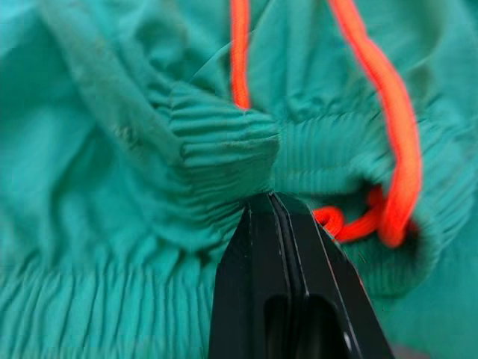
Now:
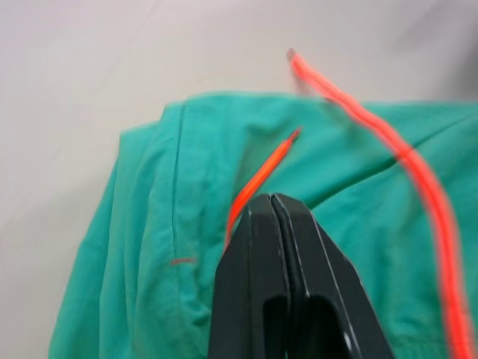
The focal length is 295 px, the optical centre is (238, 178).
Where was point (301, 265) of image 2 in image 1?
on the gripper
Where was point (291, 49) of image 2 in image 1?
out of view
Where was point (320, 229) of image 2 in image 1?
on the gripper
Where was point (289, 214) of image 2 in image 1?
on the gripper
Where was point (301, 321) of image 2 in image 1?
on the gripper
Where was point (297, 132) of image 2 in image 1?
out of view
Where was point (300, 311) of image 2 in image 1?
on the gripper
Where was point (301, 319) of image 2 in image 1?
on the gripper
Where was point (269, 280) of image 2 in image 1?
on the gripper
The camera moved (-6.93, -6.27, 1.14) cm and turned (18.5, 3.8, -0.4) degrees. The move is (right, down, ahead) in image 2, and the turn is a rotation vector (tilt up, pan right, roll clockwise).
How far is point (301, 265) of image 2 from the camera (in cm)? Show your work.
In image 1: it moves with the camera, so can't triangulate
Depth by eye: about 6.2 cm
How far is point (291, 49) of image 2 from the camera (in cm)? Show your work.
In image 1: out of view, so can't triangulate
Depth by eye: about 20.6 cm
